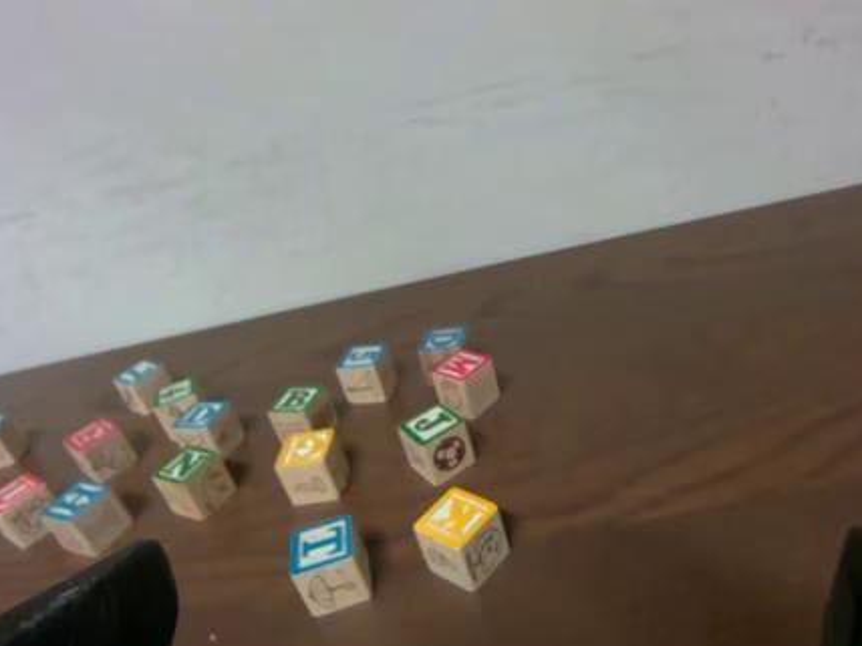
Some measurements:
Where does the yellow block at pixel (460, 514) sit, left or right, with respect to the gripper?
left
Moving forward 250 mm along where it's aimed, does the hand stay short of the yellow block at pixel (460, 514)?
nope
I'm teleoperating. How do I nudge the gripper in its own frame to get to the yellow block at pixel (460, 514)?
left by 16 mm, down by 119 mm, forward by 173 mm
